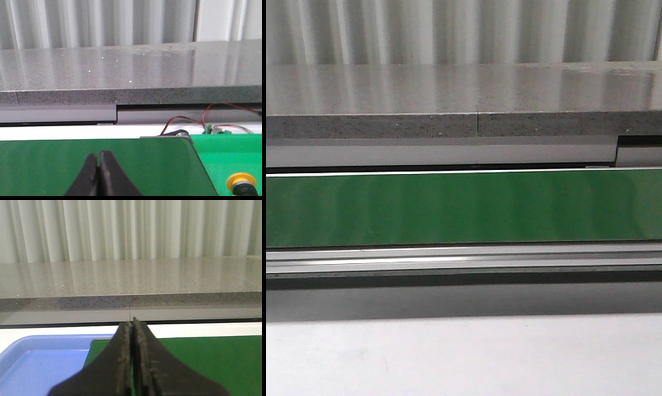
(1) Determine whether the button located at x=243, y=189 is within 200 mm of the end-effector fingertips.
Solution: No
